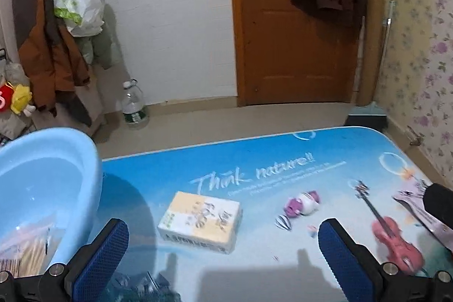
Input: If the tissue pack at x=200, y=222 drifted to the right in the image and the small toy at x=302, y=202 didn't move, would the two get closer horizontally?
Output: yes
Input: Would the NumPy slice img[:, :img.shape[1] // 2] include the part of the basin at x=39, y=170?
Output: yes
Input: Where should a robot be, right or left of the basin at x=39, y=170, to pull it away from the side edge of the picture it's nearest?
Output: right
